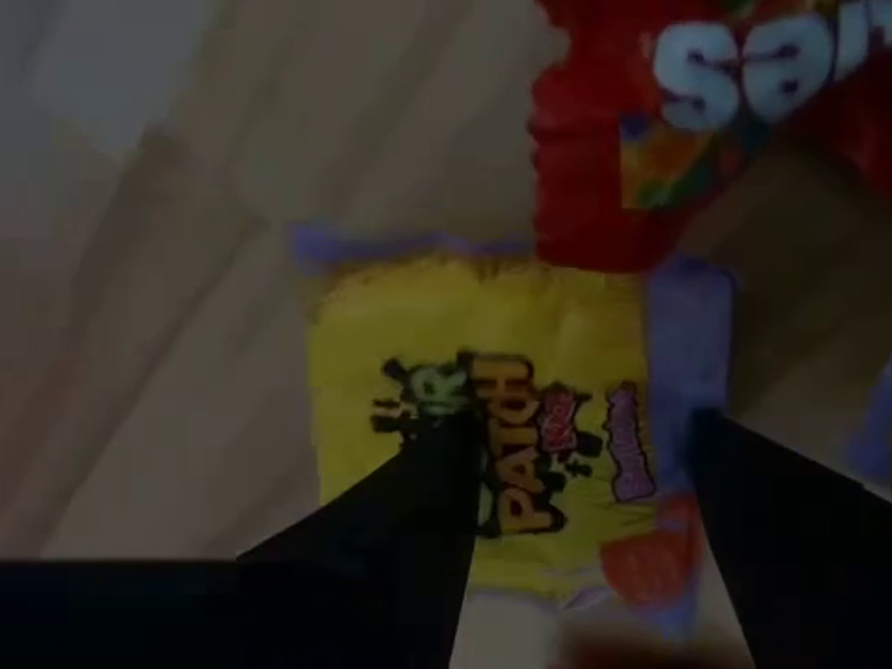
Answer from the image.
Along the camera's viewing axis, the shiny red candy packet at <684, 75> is 6 centimetres out.
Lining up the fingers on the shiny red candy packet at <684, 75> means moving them 1 centimetre right and 6 centimetres up.
